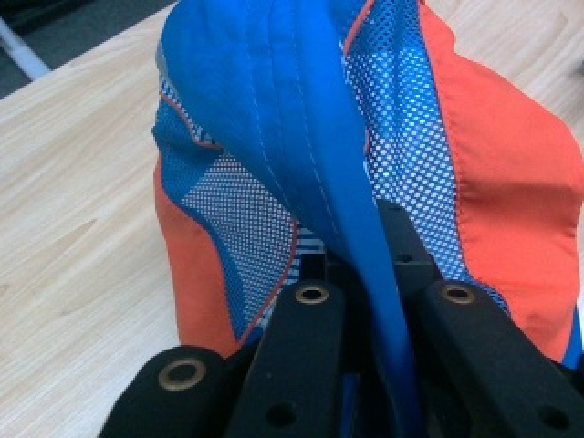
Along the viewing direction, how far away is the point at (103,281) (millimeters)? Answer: 290mm
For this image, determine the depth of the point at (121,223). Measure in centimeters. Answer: 31.4cm
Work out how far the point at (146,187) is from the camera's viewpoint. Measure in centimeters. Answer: 33.0cm
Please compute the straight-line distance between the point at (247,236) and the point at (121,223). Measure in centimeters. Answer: 21.4cm
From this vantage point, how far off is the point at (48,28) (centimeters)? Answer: 153.1cm
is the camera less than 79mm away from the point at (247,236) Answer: No
